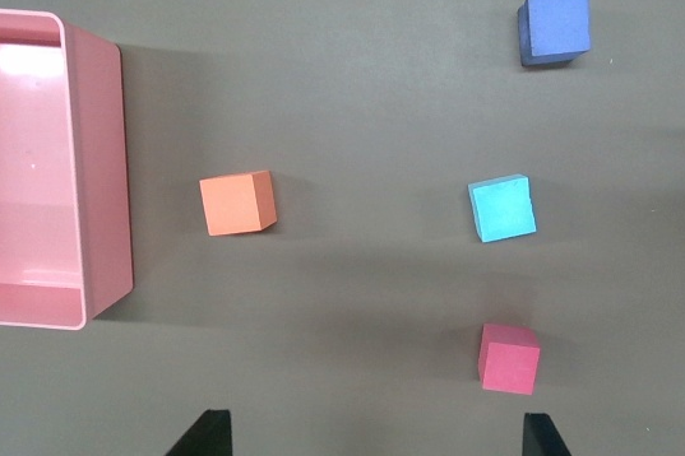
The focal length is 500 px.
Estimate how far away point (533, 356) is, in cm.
55.6
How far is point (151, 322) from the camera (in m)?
0.634
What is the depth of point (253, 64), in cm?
56.3
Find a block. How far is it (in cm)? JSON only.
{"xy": [501, 200], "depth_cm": 52.2}
